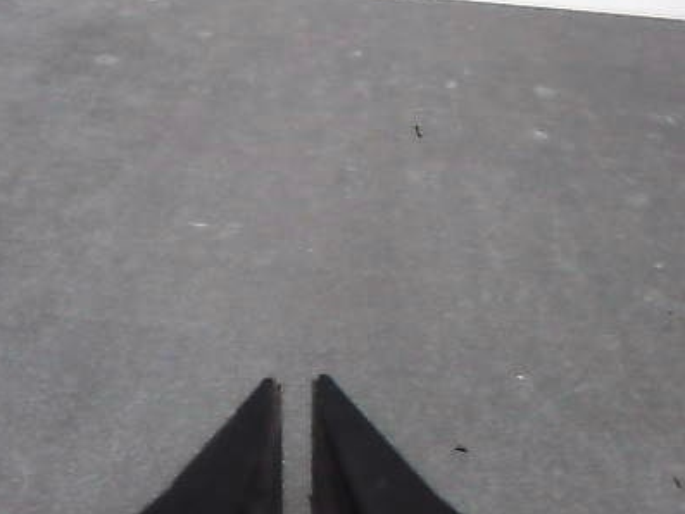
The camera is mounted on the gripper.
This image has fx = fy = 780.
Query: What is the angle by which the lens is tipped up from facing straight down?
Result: 55 deg
